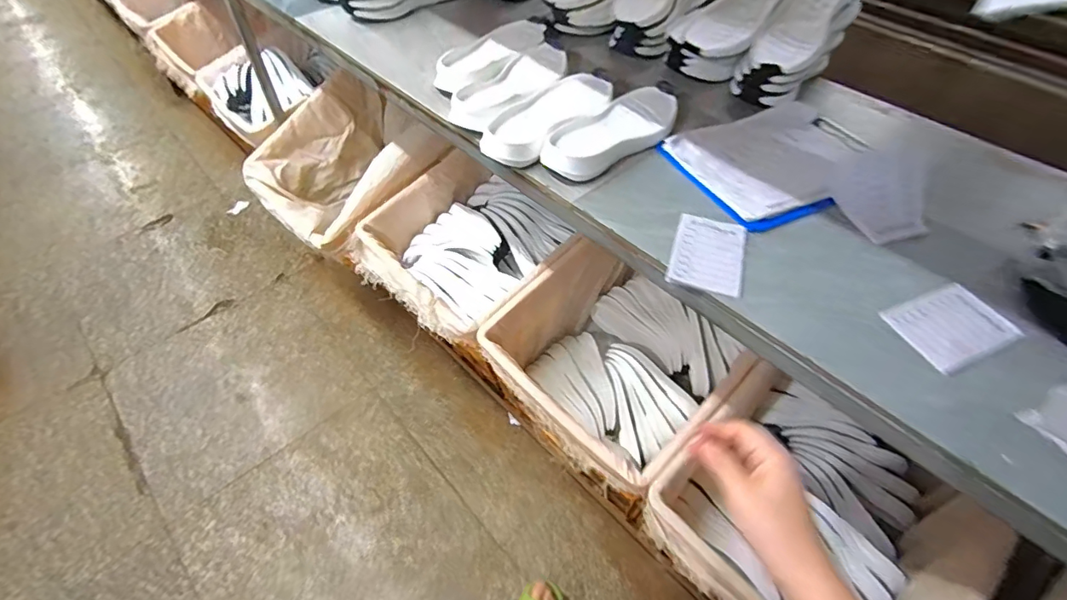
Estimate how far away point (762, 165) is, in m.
0.743
